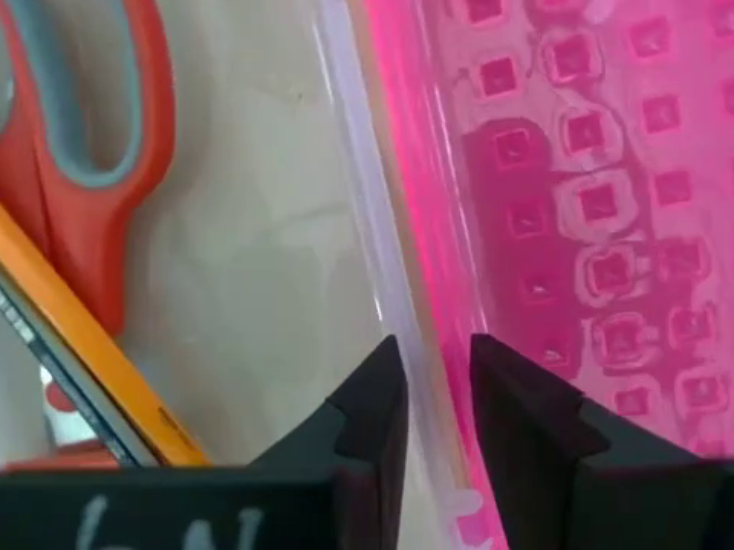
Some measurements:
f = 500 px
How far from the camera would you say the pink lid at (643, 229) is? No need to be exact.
4 inches
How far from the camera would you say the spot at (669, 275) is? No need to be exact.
4 inches
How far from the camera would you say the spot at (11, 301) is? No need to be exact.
4 inches
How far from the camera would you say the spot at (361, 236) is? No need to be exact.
5 inches
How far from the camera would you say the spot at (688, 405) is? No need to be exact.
5 inches
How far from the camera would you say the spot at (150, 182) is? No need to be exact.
5 inches
